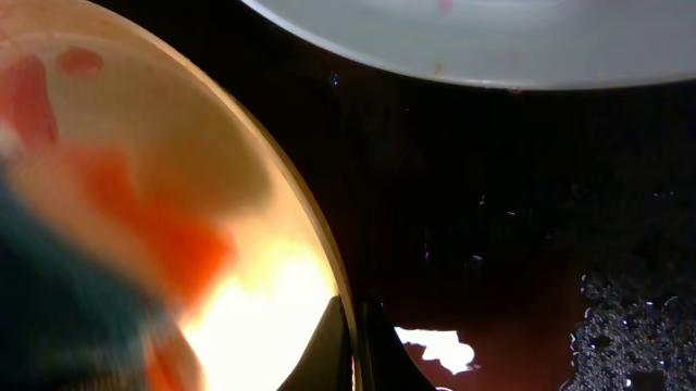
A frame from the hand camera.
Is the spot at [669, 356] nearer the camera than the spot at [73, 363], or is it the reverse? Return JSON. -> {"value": "spot at [669, 356]"}
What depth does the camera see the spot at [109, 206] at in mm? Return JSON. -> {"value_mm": 116}
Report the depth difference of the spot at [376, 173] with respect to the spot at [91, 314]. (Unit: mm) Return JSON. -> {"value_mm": -40}
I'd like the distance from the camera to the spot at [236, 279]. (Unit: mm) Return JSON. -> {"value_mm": 109}
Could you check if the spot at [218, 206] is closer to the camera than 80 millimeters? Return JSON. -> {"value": false}
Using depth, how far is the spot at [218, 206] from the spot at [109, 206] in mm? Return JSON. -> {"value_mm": 41}
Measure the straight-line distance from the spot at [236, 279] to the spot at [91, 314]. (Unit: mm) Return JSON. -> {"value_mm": 66}
